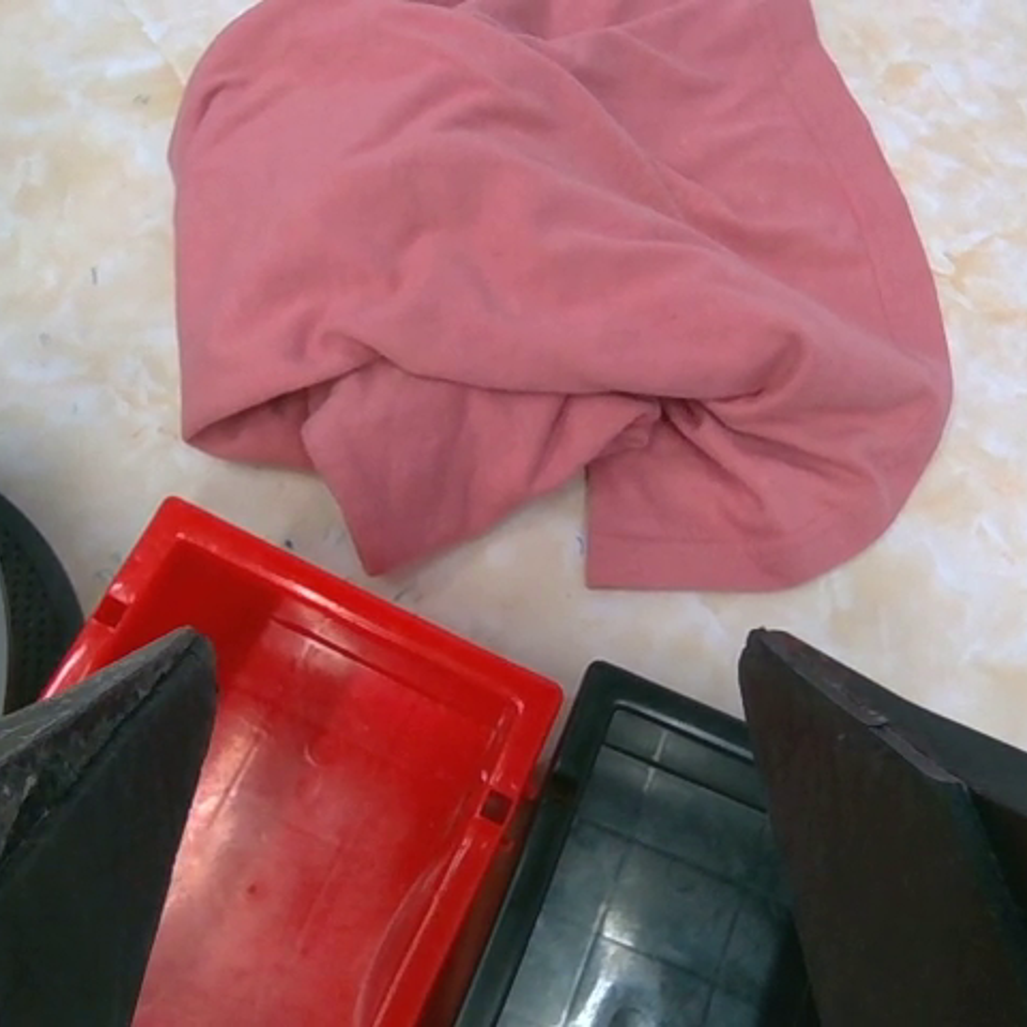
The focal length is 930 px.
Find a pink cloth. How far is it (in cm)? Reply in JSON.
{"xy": [555, 266], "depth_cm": 30.6}
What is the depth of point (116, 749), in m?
0.110
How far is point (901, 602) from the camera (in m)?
0.339
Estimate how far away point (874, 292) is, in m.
0.370
